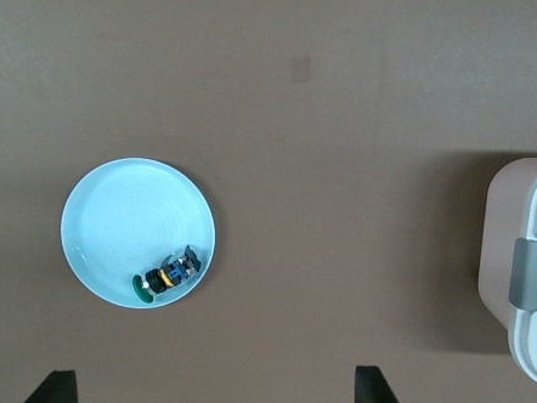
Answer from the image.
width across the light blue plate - 184 millimetres
